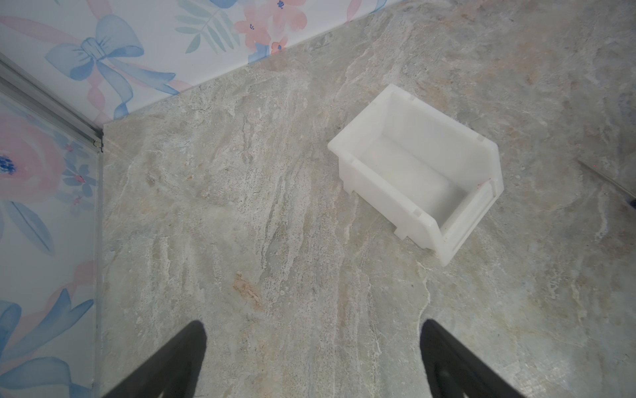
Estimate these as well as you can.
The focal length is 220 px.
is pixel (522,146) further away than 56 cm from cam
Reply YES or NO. NO
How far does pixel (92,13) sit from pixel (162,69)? 10.4 cm
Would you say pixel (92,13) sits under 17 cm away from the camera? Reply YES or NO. NO
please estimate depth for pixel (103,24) 35.1 cm
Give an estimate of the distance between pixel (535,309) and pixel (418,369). 14.5 cm
